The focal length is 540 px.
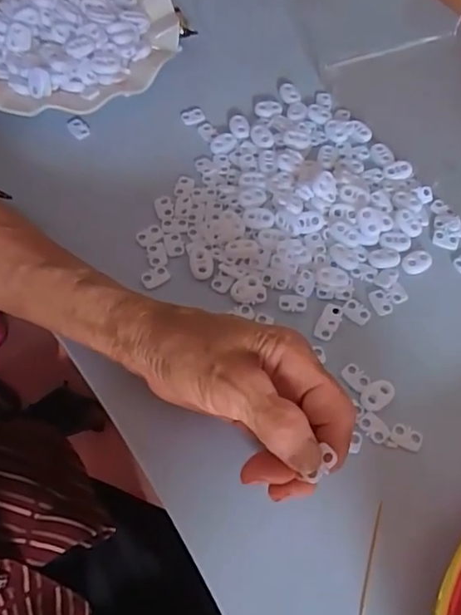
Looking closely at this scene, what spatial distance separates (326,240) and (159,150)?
15.3cm

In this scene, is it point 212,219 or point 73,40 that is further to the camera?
point 73,40

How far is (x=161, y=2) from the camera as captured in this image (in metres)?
0.478

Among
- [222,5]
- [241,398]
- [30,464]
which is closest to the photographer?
[241,398]

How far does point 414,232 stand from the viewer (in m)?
0.380

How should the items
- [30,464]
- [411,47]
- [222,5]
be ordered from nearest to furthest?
[30,464] < [411,47] < [222,5]

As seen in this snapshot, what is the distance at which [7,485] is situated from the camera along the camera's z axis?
0.402 m

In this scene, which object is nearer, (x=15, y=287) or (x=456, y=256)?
(x=15, y=287)

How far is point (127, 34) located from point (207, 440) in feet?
1.090

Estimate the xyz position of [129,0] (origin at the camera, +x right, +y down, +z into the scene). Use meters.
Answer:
(-0.086, -0.265, 0.463)

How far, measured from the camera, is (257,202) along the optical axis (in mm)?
384

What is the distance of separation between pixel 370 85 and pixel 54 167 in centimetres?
28.1

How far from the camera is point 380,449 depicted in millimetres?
312

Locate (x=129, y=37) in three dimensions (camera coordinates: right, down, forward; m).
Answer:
(-0.081, -0.222, 0.441)

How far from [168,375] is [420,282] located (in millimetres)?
196

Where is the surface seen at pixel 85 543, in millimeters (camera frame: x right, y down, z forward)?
(-104, 170, 409)

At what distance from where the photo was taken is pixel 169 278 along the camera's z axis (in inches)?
14.38

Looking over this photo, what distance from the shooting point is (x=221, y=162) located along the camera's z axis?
1.348 feet

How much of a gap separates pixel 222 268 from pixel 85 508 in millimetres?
203

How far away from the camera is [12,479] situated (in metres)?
0.405

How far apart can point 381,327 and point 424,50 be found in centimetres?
27.6

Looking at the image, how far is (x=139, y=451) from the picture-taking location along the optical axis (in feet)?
1.031

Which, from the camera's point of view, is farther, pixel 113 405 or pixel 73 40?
pixel 73 40
